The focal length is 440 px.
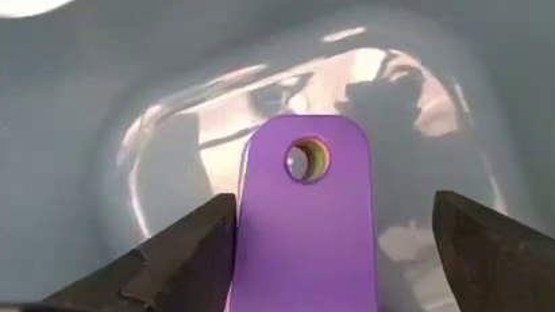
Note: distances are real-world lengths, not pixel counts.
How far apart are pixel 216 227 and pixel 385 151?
0.301 feet

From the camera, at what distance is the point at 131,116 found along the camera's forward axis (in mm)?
173

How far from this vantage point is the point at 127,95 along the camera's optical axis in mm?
165

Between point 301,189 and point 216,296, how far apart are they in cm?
3.1

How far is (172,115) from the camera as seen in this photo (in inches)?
6.81

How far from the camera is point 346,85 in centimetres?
16.2

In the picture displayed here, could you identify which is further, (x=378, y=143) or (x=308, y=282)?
(x=378, y=143)

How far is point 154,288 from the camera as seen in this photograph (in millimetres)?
63

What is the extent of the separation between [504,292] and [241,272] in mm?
54

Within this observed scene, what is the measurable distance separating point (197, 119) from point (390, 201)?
81 millimetres

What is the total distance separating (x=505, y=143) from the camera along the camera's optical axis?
0.151 metres

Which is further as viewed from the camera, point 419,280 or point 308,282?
point 419,280

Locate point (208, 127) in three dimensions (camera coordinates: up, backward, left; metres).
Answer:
(0.011, -0.172, 0.027)

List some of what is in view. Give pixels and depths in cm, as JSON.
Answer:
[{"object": "purple handle", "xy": [305, 249], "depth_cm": 10.2}]

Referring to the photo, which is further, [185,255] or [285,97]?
[285,97]

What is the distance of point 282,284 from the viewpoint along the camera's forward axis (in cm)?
10.0

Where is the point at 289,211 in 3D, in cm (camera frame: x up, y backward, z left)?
(-1.3, -10.5, -0.3)

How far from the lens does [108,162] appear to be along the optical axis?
177 millimetres
